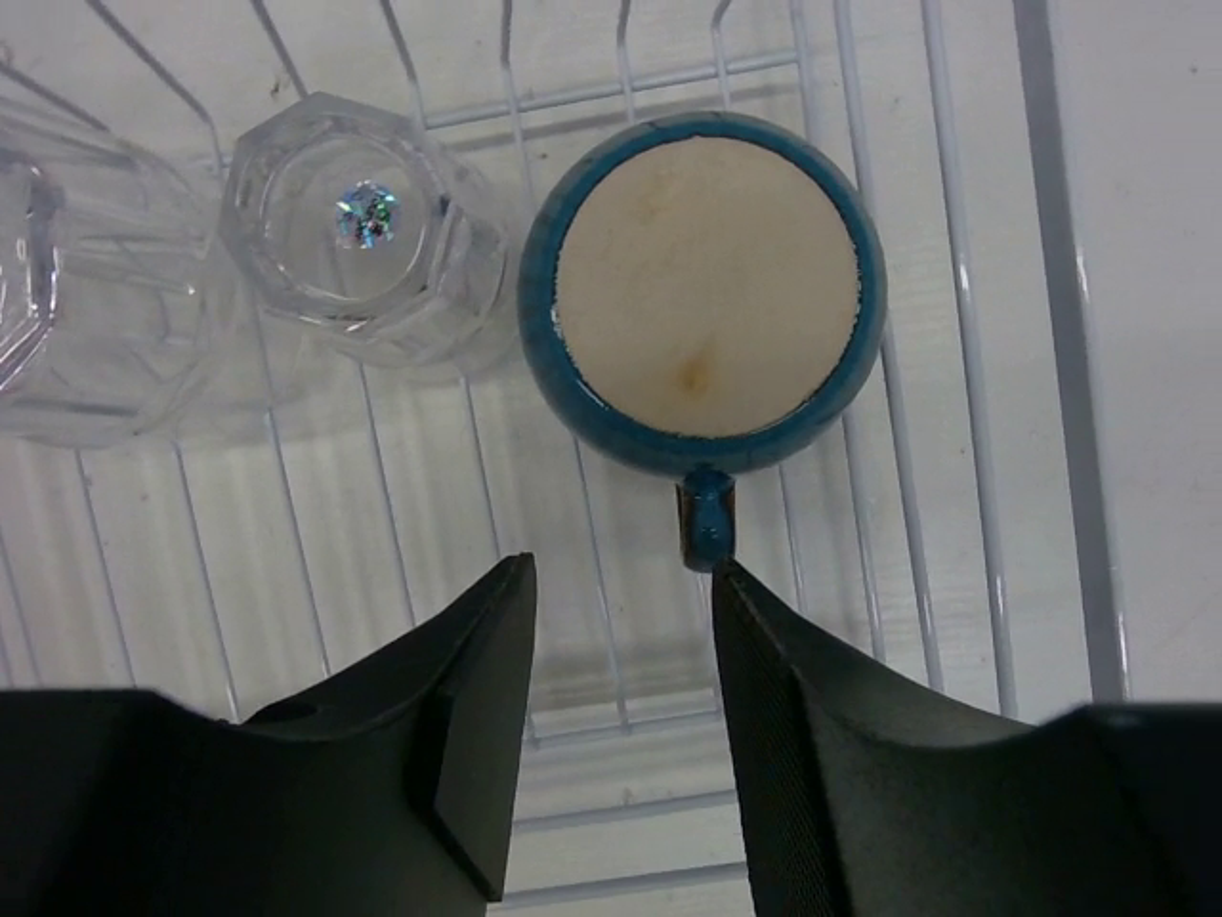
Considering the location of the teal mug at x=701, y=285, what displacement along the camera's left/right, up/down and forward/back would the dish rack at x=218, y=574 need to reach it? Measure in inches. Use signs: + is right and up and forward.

(6.0, 2.9, -3.7)

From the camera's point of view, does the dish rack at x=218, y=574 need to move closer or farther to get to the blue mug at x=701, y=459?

closer

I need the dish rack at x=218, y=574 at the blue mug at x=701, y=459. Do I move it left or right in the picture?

right

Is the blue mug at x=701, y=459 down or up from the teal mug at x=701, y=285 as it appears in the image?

down

